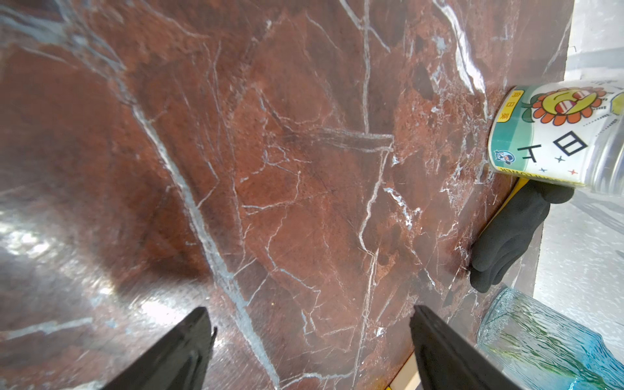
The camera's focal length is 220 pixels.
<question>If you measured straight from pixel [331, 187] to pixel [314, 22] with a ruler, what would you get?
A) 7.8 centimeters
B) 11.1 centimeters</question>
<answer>A)</answer>
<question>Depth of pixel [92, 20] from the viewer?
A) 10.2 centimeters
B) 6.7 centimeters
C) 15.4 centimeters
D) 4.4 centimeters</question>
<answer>B)</answer>
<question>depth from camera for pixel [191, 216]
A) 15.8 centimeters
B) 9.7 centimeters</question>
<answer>B)</answer>
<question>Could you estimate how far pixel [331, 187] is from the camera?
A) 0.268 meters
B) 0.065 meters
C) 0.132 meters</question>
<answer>C)</answer>
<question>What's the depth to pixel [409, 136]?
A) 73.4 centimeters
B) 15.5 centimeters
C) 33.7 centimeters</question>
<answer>B)</answer>
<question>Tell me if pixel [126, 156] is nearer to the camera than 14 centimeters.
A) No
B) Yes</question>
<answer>B)</answer>
